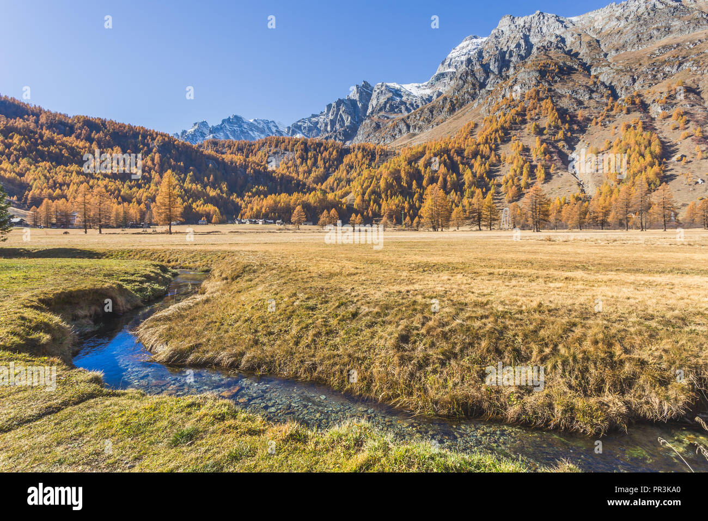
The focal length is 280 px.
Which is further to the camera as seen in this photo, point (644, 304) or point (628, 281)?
point (628, 281)

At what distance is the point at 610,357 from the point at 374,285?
13052 mm

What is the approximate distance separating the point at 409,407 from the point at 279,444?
551 cm

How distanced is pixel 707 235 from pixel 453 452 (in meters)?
105

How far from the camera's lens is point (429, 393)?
35.8 ft

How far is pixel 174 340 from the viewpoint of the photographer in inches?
615

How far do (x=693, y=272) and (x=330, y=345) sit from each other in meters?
34.2

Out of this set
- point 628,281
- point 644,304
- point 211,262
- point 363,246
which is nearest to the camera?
point 644,304

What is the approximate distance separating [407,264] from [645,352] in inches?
825

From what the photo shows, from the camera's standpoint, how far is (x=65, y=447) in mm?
6355

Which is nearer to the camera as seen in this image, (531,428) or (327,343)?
(531,428)

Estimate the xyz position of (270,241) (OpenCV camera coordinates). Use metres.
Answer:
(-19.81, -4.48, 66.00)

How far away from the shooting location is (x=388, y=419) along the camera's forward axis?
992 centimetres

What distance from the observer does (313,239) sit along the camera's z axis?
241 feet

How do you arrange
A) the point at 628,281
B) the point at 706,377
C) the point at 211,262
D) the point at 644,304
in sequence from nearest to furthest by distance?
the point at 706,377
the point at 644,304
the point at 628,281
the point at 211,262

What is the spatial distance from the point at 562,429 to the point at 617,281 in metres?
18.5

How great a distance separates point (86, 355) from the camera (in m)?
14.1

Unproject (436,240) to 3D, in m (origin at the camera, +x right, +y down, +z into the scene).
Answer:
(20.82, -5.02, 69.81)

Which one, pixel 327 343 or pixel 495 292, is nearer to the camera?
pixel 327 343

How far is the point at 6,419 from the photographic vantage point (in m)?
7.23

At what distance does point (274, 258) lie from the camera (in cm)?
3409

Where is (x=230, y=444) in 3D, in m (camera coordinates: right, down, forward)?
(-3.06, 4.55, 6.84)

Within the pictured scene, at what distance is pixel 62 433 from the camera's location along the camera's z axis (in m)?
6.80
